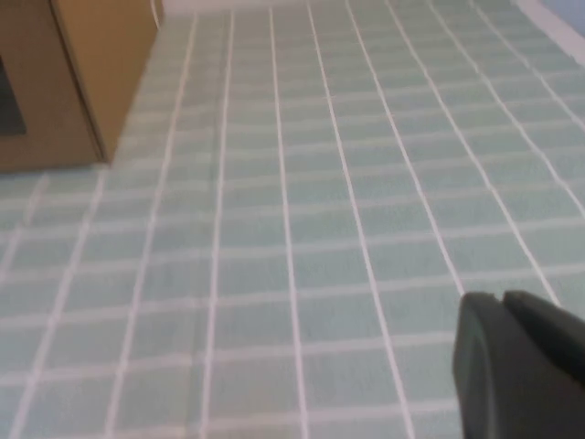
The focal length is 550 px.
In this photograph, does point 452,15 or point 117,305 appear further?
point 452,15

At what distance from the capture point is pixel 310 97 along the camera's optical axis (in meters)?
0.52

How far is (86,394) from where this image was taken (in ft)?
0.94

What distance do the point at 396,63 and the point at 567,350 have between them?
1.654 feet

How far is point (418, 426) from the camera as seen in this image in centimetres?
25.6

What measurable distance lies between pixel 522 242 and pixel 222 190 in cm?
20.8

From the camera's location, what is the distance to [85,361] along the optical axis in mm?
302

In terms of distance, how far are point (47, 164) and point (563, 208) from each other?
1.250 ft

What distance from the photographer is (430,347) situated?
0.29 meters

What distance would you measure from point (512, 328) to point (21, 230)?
0.38 meters

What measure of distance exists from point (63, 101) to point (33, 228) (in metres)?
0.10

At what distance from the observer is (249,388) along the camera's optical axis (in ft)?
0.92

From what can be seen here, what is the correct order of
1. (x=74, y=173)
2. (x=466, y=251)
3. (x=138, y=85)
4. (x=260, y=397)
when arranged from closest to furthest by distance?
(x=260, y=397) → (x=466, y=251) → (x=74, y=173) → (x=138, y=85)

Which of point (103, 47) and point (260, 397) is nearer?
point (260, 397)

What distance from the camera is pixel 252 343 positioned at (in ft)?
0.99

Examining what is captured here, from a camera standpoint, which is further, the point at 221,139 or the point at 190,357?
the point at 221,139

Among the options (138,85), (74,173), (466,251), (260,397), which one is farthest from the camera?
(138,85)

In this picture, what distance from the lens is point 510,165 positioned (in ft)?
1.33

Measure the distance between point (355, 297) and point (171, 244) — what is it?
5.12 inches

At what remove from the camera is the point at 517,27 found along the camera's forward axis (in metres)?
0.60

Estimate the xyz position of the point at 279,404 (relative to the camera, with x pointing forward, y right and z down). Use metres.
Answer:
(0.271, -0.003, 0.088)

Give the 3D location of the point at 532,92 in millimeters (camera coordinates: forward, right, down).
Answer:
(484, 215, -115)

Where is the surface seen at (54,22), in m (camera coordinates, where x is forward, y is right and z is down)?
(0.377, -0.156, -0.138)
